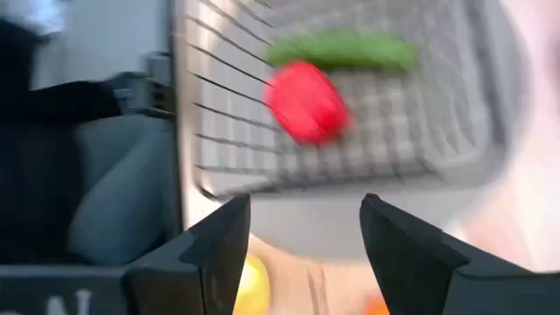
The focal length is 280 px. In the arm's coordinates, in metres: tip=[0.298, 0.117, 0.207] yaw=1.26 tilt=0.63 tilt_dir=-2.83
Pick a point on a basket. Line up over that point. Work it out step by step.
Basket: pixel (424, 135)
Going straight down, the gripper lands at: (367, 198)
Offset right in the image ≈ 0.061 m
Offset up in the image ≈ 0.066 m
Image right, in the arm's axes = (cos(yaw), sin(yaw)) = (cos(1.26), sin(1.26)) = (0.306, 0.952)
Image up, in the arm's axes = (-sin(yaw), cos(yaw)) = (-0.952, 0.306)
Move = offset right * image right + offset up * image up = 0.061 * (0.306, 0.952) + 0.066 * (-0.952, 0.306) = (-0.044, 0.078) m
Target = tip + move = (0.298, 0.117) + (-0.044, 0.078) = (0.254, 0.195) m
Distance to move = sqrt((-0.044)^2 + 0.078^2) = 0.090 m
Already lined up (within 0.02 m)? 0.090 >= 0.02, so no
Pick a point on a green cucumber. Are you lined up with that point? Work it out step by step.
Green cucumber: pixel (333, 48)
Going straight down, the gripper lands at: (367, 198)
Offset right in the image ≈ -0.021 m
Offset up in the image ≈ 0.152 m
Image right, in the arm's axes = (cos(yaw), sin(yaw)) = (cos(1.26), sin(1.26)) = (0.306, 0.952)
Image up, in the arm's axes = (-sin(yaw), cos(yaw)) = (-0.952, 0.306)
Move = offset right * image right + offset up * image up = -0.021 * (0.306, 0.952) + 0.152 * (-0.952, 0.306) = (-0.151, 0.027) m
Target = tip + move = (0.298, 0.117) + (-0.151, 0.027) = (0.147, 0.144) m
Distance to move = sqrt((-0.151)^2 + 0.027^2) = 0.153 m
Lined up (within 0.02 m)? 0.153 >= 0.02, so no
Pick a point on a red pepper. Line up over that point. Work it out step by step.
Red pepper: pixel (304, 100)
Going straight down, the gripper lands at: (367, 198)
Offset right in the image ≈ -0.047 m
Offset up in the image ≈ 0.093 m
Image right, in the arm's axes = (cos(yaw), sin(yaw)) = (cos(1.26), sin(1.26)) = (0.306, 0.952)
Image up, in the arm's axes = (-sin(yaw), cos(yaw)) = (-0.952, 0.306)
Move = offset right * image right + offset up * image up = -0.047 * (0.306, 0.952) + 0.093 * (-0.952, 0.306) = (-0.103, -0.016) m
Target = tip + move = (0.298, 0.117) + (-0.103, -0.016) = (0.195, 0.101) m
Distance to move = sqrt((-0.103)^2 + (-0.016)^2) = 0.104 m
Already lined up (within 0.02 m)? 0.104 >= 0.02, so no
